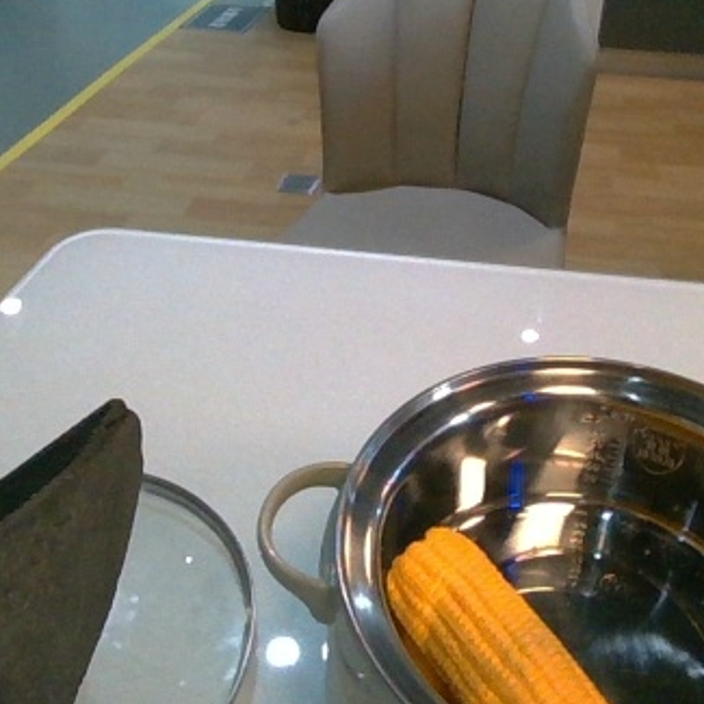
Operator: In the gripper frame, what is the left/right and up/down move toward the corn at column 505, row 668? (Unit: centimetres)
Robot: right by 2.8 centimetres and down by 25.1 centimetres
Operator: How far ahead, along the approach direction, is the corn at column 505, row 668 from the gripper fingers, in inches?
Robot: roughly 5.6 inches
